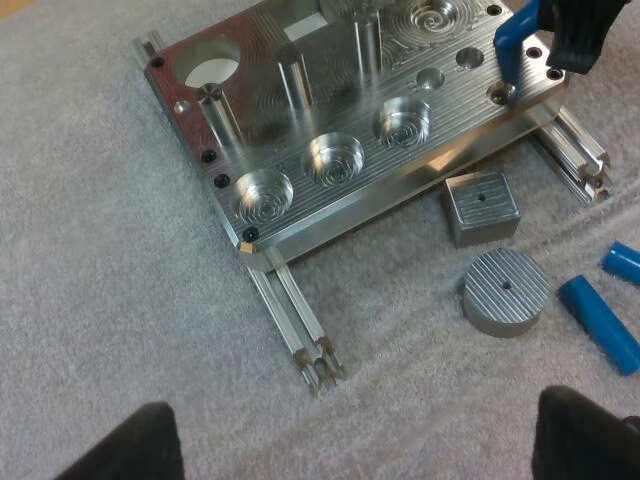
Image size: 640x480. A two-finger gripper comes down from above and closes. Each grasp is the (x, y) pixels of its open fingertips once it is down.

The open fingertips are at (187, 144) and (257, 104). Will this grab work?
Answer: Yes

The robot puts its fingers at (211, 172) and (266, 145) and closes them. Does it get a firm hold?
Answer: No

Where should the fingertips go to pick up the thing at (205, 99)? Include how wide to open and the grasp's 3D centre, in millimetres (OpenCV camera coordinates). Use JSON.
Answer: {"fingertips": [[194, 134], [249, 110]], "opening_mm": 38, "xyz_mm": [-72, -83, 396]}

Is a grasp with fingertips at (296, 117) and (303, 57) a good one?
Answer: Yes

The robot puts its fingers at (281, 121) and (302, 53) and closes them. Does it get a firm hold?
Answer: Yes

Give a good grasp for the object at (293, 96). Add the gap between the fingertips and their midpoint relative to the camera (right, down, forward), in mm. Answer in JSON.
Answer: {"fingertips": [[268, 94], [325, 79]], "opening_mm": 38, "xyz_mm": [-23, -108, 400]}

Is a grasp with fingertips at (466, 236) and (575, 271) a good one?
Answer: No

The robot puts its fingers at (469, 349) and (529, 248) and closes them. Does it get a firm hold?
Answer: Yes

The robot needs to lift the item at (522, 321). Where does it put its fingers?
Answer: [[448, 278], [558, 319]]

